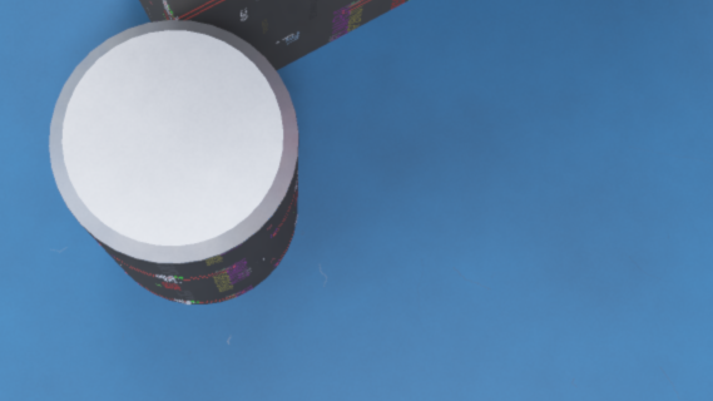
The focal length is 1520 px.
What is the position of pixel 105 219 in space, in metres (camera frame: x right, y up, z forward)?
(-0.065, -0.005, 0.396)

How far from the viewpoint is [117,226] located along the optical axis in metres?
0.396

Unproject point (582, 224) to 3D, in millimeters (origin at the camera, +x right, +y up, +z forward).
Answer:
(78, -8, 525)

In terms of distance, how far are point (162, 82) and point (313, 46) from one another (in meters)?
0.130

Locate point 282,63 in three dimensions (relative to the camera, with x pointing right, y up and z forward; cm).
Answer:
(-2.5, 4.7, 52.3)

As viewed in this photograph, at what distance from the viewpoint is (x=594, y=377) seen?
516mm

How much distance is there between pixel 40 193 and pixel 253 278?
0.085 metres

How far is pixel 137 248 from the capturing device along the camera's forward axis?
1.301 feet

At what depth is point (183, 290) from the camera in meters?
0.465

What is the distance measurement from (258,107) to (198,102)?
0.016 metres

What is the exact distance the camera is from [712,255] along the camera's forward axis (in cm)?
52.5

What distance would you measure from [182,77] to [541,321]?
6.92 inches

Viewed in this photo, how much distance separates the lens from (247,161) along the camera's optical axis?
0.400m

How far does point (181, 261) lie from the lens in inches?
15.68

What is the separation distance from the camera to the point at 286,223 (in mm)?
453

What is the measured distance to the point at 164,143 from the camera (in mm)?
400
